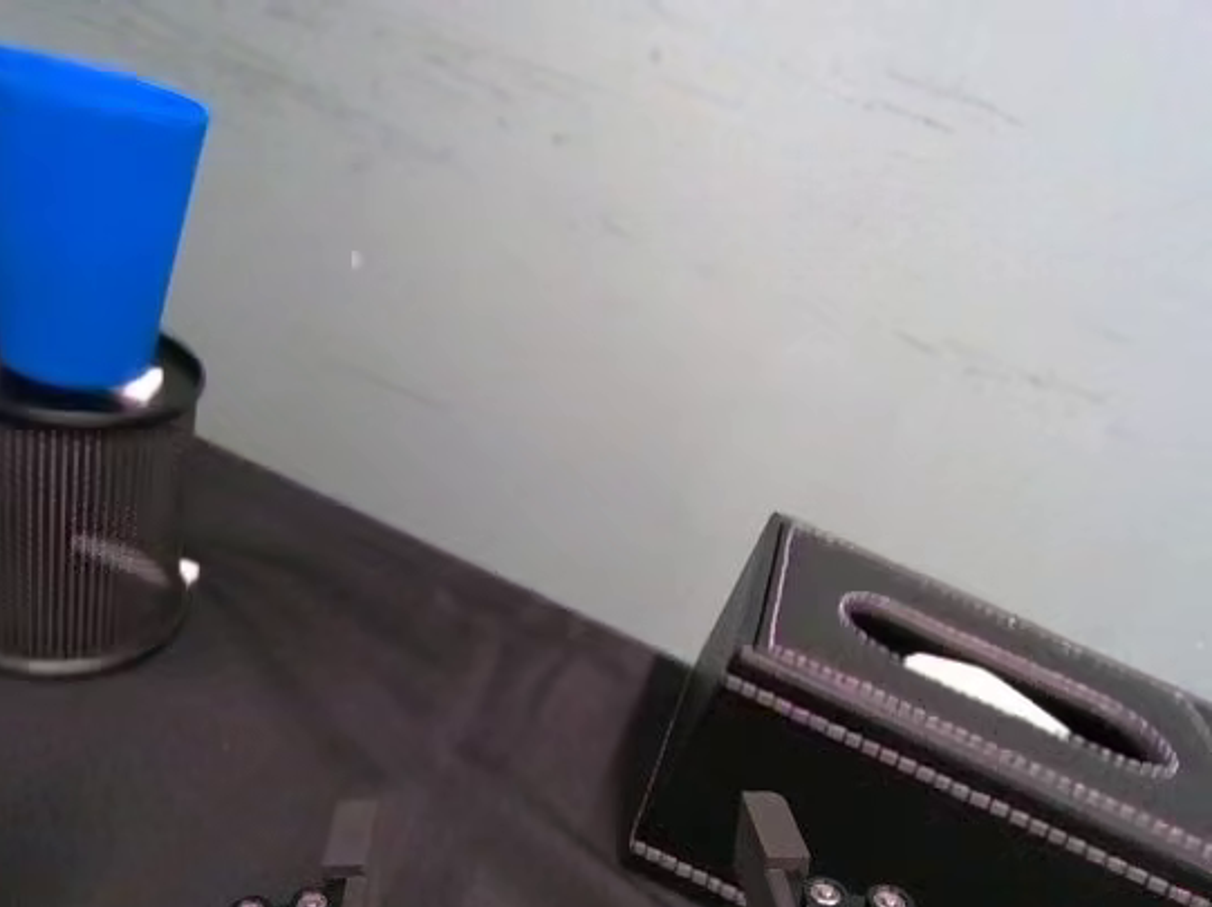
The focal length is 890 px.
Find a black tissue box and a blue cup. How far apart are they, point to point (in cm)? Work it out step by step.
Black tissue box: at (1049, 856), depth ≈ 23.9 cm
Blue cup: at (84, 155), depth ≈ 21.8 cm
Gap in the image plane ≈ 31.2 cm
Depth gap = 23.9 - 21.8 = 2.1 cm
Straight-line distance = √(gap in the image plane² + depth gap²) = √(31.2² + 2.1²) = 31.3 cm
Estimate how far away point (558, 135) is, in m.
0.63
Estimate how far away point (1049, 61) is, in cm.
53.1
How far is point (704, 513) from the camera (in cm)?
70.9
